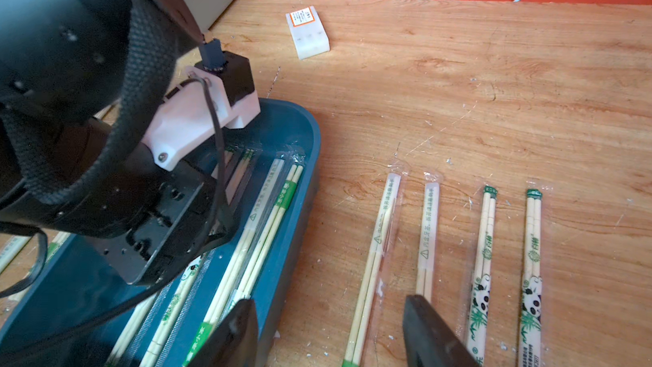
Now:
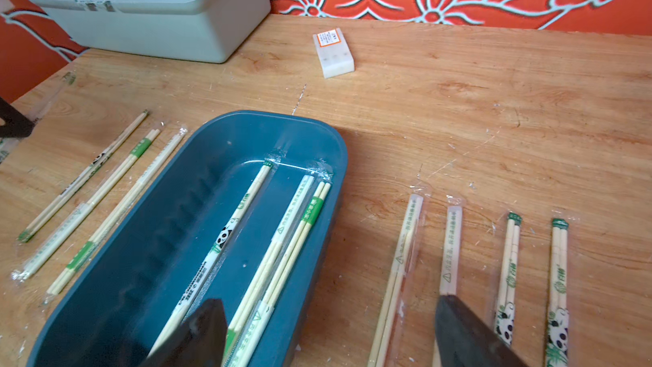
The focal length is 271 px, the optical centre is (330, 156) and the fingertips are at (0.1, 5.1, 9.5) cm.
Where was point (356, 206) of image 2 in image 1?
[333, 189]
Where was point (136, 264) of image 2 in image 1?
[97, 261]
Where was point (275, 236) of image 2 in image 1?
[247, 224]
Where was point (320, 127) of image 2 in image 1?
[294, 109]
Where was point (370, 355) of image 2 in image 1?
[350, 336]
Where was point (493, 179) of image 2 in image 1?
[470, 154]
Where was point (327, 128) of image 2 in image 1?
[301, 111]
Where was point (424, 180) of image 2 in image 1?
[402, 159]
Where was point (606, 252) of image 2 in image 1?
[577, 219]
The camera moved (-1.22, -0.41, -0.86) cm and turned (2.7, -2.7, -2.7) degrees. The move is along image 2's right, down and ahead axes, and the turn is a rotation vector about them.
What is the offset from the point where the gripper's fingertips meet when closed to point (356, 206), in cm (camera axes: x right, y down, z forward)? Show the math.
Match in image 1: (333, 189)
Lens distortion: small
Corrected for the turn = (333, 189) rotated by (-2.7, 2.7, 2.7) degrees = (344, 203)
Shift in x = 344 − 356 = -12 px
Pixels from centre = 344 − 330 = 14 px
Depth = (focal length × move right − pixels from centre × move ahead) ÷ shift = (271 × (-1.22) − 14 × (-0.86)) ÷ (-12) = (-330.62 − (-12.04)) ÷ (-12) = -318.58 ÷ (-12) = 26.5 cm
Right of the camera ≈ 2.5 cm
Down from the camera ≈ 4.6 cm
From the fingertips = (right, down, depth) − fingertips = (2.5, 4.6, 26.5) − (0.1, 5.1, 9.5) = (2.4, -0.5, 17.0) cm
Between the fingers? no
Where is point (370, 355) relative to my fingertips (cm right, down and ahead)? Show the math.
Match in image 1: (350, 336)
Lens distortion: small
Corrected for the turn = (350, 336) rotated by (-2.7, 2.7, 2.7) degrees = (355, 357)
Shift in x = 355 − 370 = -15 px
Pixels from centre = 355 − 330 = 25 px
Depth = (focal length × move right − pixels from centre × move ahead) ÷ shift = (271 × (-1.22) − 25 × (-0.86)) ÷ (-15) = (-330.62 − (-21.5)) ÷ (-15) = -309.12 ÷ (-15) = 20.6 cm
Right of the camera ≈ 3.1 cm
Down from the camera ≈ 14.0 cm
From the fingertips = (right, down, depth) − fingertips = (3.1, 14.0, 20.6) − (0.1, 5.1, 9.5) = (3.0, 8.9, 11.1) cm
Between the fingers? no
